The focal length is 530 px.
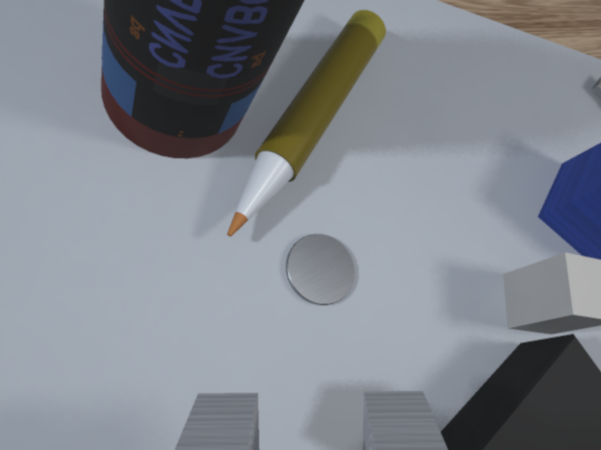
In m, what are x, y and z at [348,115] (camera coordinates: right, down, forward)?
(0.019, -0.043, 0.208)

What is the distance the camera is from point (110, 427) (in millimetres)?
145

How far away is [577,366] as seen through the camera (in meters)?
0.173

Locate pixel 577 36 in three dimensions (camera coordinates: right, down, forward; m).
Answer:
(0.151, -0.103, 0.282)

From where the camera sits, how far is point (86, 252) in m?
0.157

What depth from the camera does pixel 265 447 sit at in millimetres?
157

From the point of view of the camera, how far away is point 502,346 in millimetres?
198

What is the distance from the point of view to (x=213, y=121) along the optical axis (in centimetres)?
15.7

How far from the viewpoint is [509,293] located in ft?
0.670

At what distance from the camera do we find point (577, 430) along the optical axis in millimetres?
165

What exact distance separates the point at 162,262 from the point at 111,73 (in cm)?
5.7

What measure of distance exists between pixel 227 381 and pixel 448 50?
0.176 meters

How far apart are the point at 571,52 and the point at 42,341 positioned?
0.278 metres

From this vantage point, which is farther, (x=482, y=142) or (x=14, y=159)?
(x=482, y=142)

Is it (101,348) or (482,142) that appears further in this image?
(482,142)

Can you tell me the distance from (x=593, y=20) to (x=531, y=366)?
8.65 inches
